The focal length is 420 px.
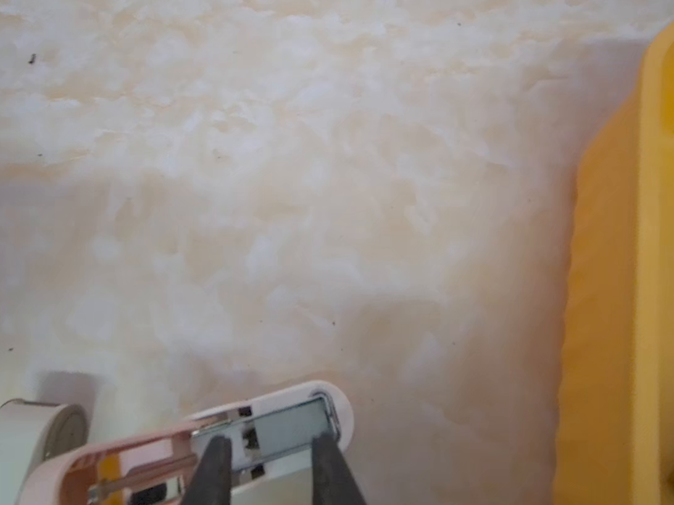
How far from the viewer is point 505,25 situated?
0.255 metres

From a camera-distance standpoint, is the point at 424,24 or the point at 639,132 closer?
the point at 639,132

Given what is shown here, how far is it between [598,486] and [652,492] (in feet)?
0.077

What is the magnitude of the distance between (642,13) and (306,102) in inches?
7.97

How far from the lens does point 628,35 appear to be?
0.257m

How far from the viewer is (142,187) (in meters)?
0.201

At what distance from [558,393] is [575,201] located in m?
0.085

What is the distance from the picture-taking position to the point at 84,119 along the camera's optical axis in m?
0.211

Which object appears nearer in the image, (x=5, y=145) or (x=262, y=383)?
(x=262, y=383)

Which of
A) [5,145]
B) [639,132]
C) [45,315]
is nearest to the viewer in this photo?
[639,132]

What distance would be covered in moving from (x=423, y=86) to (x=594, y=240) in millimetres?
112

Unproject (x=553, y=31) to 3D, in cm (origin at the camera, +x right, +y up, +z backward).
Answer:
(12.3, 12.1, -25.6)

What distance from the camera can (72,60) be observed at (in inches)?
8.84

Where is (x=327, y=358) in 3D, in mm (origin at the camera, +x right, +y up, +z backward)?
(-6, -42, -182)

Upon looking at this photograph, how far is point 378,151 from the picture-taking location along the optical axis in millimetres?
219

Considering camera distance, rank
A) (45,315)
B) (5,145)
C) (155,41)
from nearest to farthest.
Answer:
1. (45,315)
2. (5,145)
3. (155,41)

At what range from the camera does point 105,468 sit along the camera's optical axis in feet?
0.360

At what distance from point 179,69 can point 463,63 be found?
0.164 meters

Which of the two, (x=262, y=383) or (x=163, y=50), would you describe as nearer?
(x=262, y=383)

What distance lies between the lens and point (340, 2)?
25.4 centimetres

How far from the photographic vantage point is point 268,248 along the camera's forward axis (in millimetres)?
196

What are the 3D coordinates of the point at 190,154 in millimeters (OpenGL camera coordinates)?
(-79, 49, -210)

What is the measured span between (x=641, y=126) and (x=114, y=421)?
218 millimetres
